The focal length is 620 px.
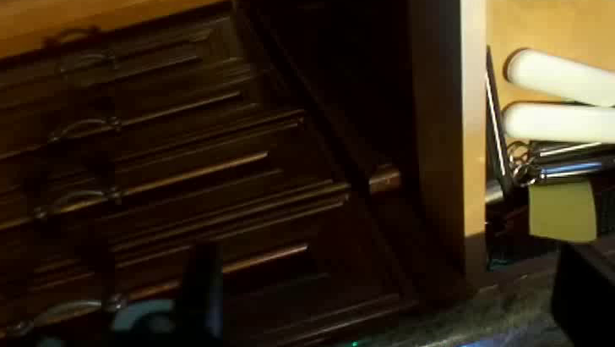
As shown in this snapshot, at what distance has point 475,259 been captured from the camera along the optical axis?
488 millimetres

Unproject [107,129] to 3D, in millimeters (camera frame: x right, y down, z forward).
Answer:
(-248, -55, 756)

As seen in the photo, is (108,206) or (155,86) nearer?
(108,206)

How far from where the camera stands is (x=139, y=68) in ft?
3.020

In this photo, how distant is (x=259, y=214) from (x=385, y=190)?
0.117 meters

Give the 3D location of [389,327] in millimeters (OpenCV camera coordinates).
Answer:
(56, 105, 424)

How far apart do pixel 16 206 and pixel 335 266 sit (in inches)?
13.98

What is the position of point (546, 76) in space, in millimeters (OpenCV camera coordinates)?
(184, -74, 496)

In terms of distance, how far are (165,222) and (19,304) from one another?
0.466ft

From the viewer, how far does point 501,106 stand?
510mm

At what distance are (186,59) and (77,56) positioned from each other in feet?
0.719

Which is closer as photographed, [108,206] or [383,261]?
[383,261]

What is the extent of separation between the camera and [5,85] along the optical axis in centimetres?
96.2

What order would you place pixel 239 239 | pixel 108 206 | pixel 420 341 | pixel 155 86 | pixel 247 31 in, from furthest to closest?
pixel 247 31
pixel 155 86
pixel 108 206
pixel 239 239
pixel 420 341

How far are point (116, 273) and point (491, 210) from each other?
315mm

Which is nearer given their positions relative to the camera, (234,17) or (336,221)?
(336,221)

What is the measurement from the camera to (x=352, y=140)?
633 mm

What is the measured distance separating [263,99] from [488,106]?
33.7 centimetres

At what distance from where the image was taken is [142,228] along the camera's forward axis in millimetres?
563

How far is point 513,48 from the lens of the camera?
1.615ft

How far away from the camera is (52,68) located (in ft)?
3.227

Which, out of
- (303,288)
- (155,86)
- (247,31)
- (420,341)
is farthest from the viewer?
(247,31)

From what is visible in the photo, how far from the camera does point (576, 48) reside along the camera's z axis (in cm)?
50.9
